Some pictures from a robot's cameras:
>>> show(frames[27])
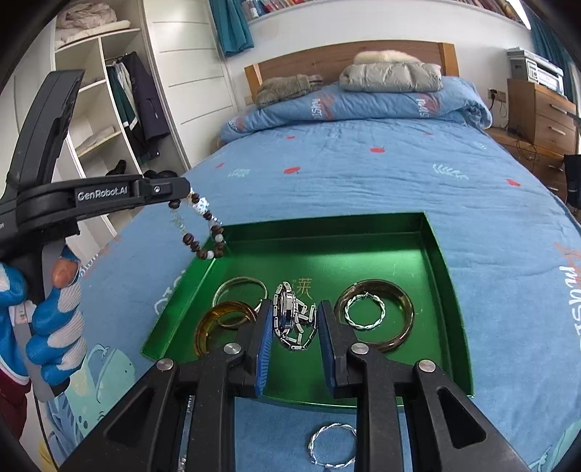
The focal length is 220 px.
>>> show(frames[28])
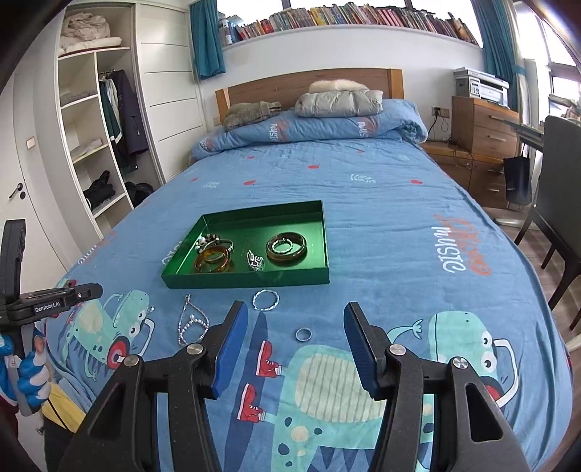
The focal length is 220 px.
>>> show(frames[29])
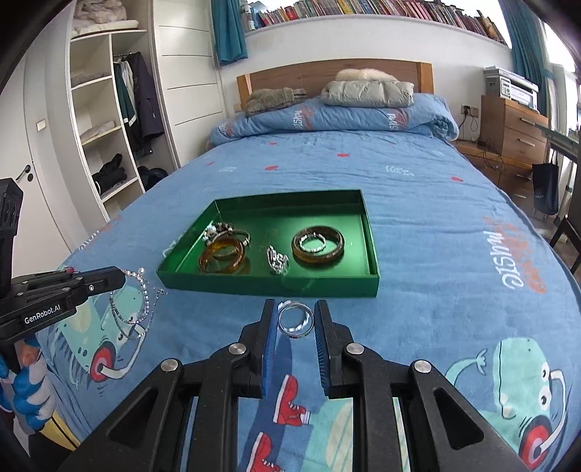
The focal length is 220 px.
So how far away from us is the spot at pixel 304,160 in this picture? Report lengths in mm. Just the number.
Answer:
699
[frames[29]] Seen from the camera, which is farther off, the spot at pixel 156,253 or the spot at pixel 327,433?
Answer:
spot at pixel 156,253
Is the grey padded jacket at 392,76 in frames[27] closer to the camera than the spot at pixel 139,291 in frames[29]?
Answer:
Nope
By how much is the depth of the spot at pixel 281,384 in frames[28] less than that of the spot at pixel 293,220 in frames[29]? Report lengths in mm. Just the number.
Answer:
163
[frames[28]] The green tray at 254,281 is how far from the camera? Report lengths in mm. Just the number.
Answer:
340
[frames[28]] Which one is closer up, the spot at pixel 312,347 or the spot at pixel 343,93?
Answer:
spot at pixel 312,347
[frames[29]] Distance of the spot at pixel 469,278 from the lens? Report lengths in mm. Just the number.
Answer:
231
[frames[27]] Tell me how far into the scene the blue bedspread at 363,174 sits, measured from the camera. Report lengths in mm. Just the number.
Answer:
446
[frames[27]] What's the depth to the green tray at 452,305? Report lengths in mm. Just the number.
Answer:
154
